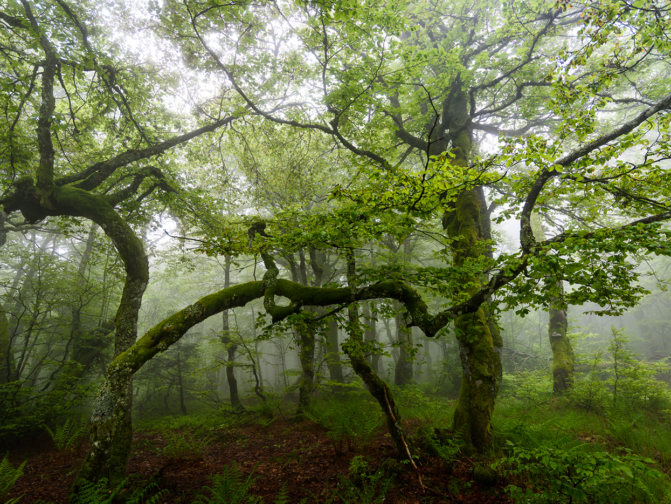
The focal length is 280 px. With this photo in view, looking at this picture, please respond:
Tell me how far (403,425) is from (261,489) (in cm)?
387

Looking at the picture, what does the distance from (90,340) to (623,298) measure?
1437cm

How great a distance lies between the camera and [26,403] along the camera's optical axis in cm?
798

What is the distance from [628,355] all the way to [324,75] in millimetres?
10994

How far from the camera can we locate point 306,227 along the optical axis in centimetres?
452

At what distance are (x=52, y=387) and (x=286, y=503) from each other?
1203 centimetres

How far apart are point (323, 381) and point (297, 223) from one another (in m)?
10.1

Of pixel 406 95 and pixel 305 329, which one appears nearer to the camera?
pixel 305 329

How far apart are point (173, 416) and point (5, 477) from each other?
8.63 metres

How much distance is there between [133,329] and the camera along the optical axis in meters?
6.34

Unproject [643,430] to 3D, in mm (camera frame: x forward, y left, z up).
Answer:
(6085, -6800, -3942)

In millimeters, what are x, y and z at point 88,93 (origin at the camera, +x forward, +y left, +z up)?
(7586, 6648, 4269)

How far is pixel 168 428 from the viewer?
9.36m

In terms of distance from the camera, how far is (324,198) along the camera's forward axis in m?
13.3

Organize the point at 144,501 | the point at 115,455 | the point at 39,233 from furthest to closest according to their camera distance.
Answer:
1. the point at 39,233
2. the point at 115,455
3. the point at 144,501

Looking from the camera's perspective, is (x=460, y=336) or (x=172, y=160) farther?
(x=172, y=160)

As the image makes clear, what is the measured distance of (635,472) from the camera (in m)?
3.61

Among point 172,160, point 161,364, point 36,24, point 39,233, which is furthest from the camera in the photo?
point 39,233

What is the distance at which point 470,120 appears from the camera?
678 centimetres

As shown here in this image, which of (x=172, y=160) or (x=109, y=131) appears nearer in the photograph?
(x=109, y=131)

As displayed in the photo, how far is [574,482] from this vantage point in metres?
2.94

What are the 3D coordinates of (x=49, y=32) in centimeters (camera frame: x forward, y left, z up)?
(708, 717, 552)

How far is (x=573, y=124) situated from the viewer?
412 cm
